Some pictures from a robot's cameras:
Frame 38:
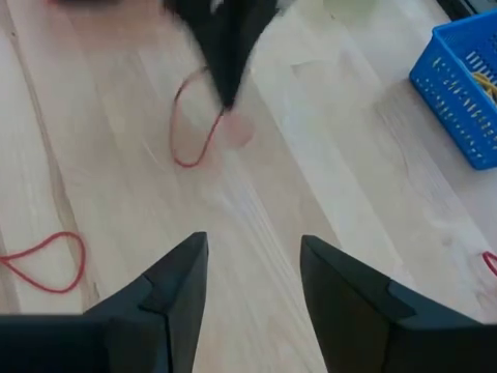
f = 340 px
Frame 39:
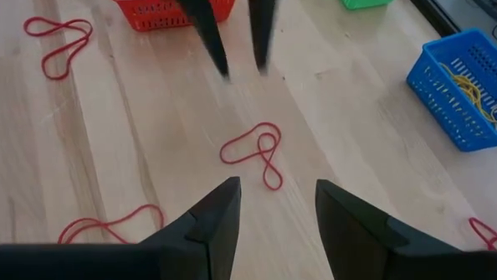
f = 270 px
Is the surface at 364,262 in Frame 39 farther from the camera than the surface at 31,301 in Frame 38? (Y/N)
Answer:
N
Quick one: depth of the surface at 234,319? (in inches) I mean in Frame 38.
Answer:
Around 9.4 inches
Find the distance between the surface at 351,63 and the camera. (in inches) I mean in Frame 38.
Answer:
Around 14.5 inches
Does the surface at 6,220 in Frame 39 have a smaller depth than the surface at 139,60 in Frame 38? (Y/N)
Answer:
Y
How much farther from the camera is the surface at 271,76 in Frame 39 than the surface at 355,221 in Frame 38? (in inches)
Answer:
2.1 inches
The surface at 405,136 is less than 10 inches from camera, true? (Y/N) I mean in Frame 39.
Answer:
N
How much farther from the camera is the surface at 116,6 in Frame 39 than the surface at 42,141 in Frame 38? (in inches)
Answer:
4.4 inches
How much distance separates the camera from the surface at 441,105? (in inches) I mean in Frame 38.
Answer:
Around 14.0 inches
